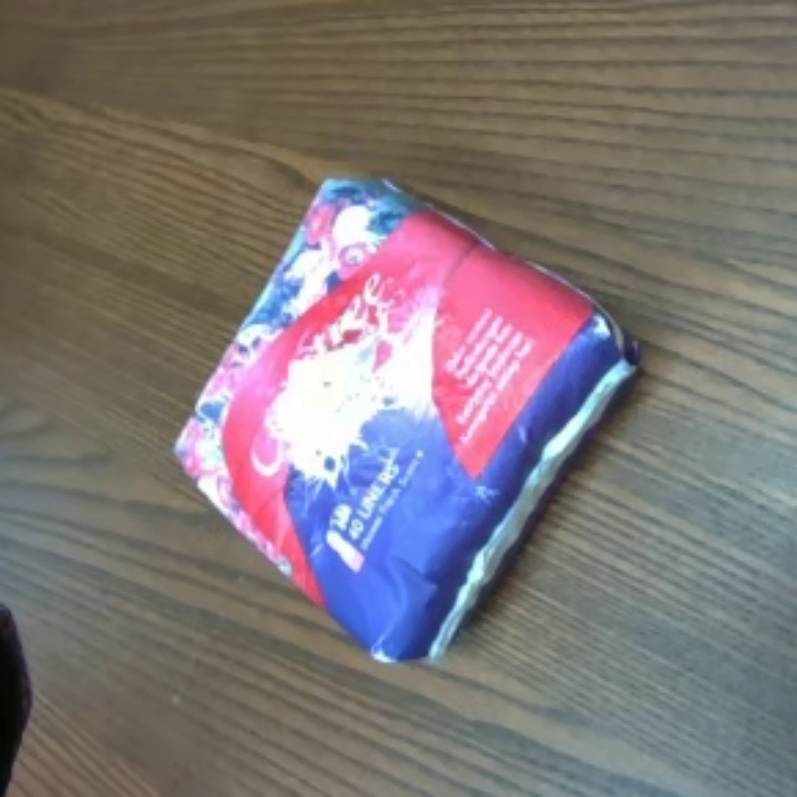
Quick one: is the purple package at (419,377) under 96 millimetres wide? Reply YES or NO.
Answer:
NO.
